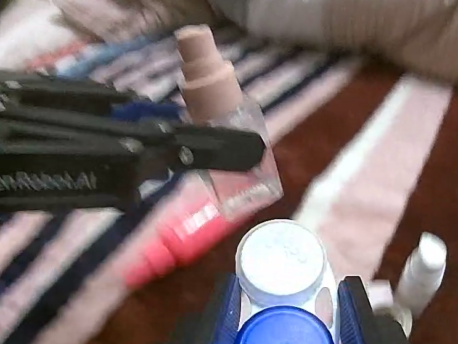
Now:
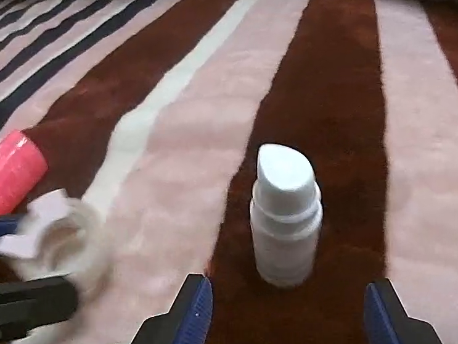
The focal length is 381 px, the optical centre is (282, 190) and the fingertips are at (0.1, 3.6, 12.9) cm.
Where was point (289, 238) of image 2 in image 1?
[422, 291]
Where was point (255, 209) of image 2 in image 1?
[408, 271]
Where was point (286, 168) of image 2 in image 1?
[434, 252]
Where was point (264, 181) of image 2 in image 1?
[420, 257]
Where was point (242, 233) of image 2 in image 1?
[389, 280]
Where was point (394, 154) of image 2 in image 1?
out of view
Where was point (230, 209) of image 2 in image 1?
[383, 264]
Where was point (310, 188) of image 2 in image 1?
[442, 264]
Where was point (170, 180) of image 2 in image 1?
[346, 237]
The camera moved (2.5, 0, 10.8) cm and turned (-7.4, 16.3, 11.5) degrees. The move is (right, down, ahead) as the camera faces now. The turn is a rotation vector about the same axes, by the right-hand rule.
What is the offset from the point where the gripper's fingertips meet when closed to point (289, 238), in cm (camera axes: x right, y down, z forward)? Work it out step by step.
Same point in image 1: (422, 291)
Lens distortion: too large to triangulate
Depth by eye ≈ 12.4 cm
Right of the camera = (x - centre x) · depth / focal length = (289 - 282) · 12.4 / 381 = 0.2 cm
Down from the camera = (y - centre y) · depth / focal length = (238 - 190) · 12.4 / 381 = 1.6 cm
Offset = (right, down, depth) - fingertips = (0.2, 1.6, 12.4) - (0.1, 3.6, 12.9) = (0.1, -2.0, -0.5) cm
Between the fingers? no
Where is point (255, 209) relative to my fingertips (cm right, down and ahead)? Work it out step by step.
Same point in image 1: (408, 271)
Lens distortion: too large to triangulate
Depth by eye ≈ 12.4 cm
Right of the camera = (x - centre x) · depth / focal length = (255 - 282) · 12.4 / 381 = -0.9 cm
Down from the camera = (y - centre y) · depth / focal length = (209 - 190) · 12.4 / 381 = 0.6 cm
Offset = (right, down, depth) - fingertips = (-0.9, 0.6, 12.4) - (0.1, 3.6, 12.9) = (-1.0, -3.0, -0.5) cm
Between the fingers? no
